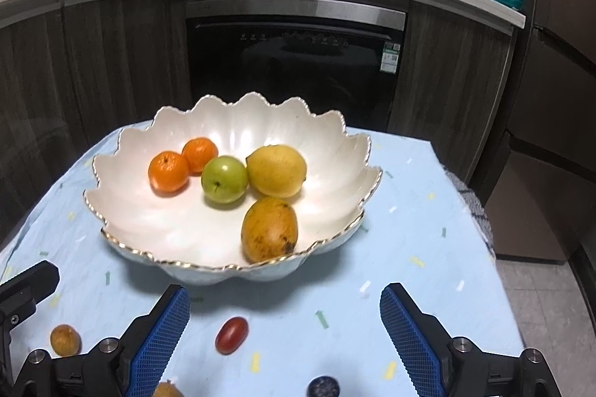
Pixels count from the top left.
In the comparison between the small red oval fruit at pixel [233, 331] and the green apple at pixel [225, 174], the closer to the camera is the small red oval fruit.
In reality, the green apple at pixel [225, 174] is 4.7 cm wide.
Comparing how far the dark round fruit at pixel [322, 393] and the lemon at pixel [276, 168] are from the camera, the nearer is the dark round fruit.
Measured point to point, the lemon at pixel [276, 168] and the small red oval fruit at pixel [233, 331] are 15.3 cm apart.
